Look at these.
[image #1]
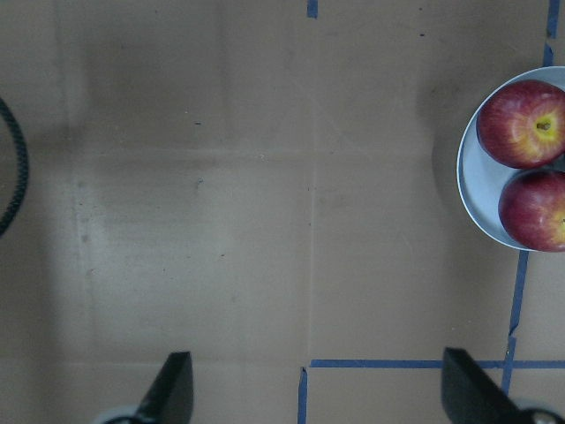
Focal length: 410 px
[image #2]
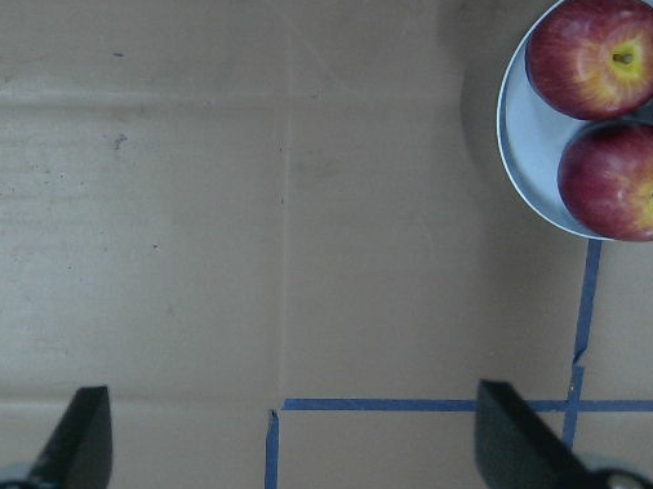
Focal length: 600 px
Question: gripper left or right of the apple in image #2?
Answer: Left

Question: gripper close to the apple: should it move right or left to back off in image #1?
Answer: Left

